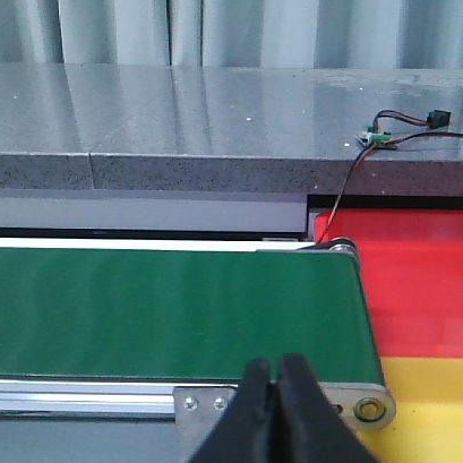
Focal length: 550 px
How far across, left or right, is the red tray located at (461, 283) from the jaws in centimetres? The lateral shift required before the jaws line up with the red tray is 17.7 centimetres right.
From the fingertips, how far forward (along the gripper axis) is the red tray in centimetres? The along-axis distance from the fingertips to the red tray works out to 37.4 centimetres.
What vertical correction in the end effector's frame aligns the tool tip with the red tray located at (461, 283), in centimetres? In the gripper's frame, the vertical correction needed to align with the red tray located at (461, 283) is 14.1 centimetres down.
